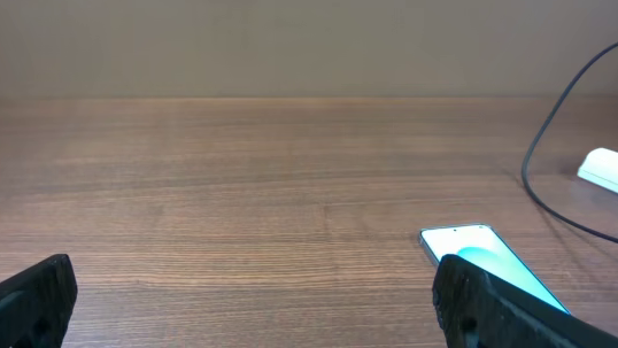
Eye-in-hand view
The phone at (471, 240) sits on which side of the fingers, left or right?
right
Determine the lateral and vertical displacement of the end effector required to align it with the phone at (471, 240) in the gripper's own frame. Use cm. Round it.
19 to the right, 15 down
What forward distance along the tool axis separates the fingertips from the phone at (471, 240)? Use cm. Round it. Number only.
19
